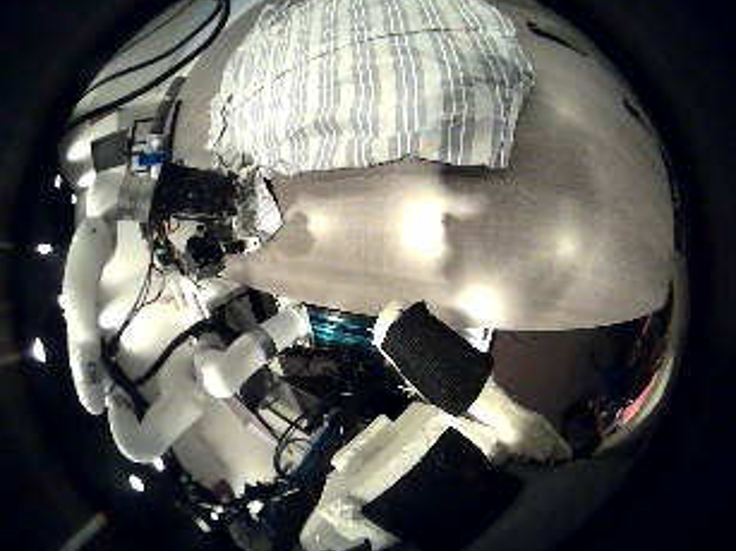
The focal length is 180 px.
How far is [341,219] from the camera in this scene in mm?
268

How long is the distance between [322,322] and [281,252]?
0.799 ft

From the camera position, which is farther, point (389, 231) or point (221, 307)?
point (221, 307)

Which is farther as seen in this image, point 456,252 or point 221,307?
point 221,307

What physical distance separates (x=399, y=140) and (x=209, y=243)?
13.16 inches

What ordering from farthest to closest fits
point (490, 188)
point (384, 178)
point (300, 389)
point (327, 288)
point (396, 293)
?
1. point (300, 389)
2. point (327, 288)
3. point (396, 293)
4. point (384, 178)
5. point (490, 188)

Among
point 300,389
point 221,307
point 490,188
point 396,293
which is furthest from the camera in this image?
point 221,307

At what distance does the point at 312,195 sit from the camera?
0.895ft

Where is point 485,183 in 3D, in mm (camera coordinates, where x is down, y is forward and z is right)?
(-108, 176, 139)

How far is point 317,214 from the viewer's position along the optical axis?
0.282m

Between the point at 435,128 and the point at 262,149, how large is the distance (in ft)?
0.977

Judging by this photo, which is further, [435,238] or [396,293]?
[396,293]

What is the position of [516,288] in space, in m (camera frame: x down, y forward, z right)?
(0.017, 0.198, 0.197)

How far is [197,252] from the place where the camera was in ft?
0.723

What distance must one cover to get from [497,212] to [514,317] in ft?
0.480

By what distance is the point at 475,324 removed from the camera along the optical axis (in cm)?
23.7

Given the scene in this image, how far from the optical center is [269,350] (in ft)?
1.324

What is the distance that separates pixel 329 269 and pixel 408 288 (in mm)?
139

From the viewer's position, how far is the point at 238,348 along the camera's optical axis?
34.8 cm

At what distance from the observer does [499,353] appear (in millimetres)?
1010

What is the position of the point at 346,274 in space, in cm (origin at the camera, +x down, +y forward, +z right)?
(-0.2, 30.0, -3.6)

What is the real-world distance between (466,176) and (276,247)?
355 millimetres

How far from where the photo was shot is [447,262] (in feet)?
0.746
